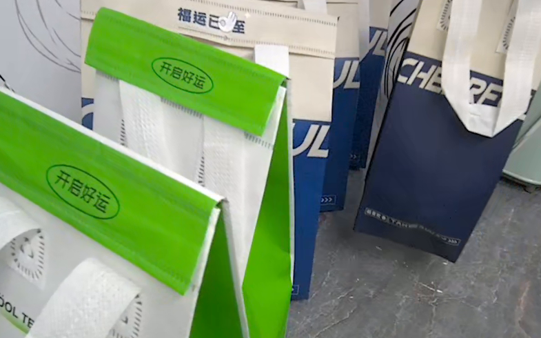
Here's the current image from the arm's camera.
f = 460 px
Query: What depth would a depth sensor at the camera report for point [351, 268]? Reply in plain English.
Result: That's 0.516 meters.
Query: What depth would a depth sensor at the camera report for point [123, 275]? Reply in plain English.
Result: That's 0.172 meters.
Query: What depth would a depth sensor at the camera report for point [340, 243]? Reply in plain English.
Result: That's 0.551 meters.
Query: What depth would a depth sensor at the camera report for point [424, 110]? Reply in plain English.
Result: That's 0.422 meters.
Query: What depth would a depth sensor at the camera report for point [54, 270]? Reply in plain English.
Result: That's 0.198 meters.
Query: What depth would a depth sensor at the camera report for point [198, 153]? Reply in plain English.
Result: That's 0.261 meters.
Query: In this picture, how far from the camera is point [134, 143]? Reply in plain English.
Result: Roughly 0.275 meters from the viewpoint.
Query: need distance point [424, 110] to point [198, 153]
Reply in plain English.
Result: I get 0.246 meters.
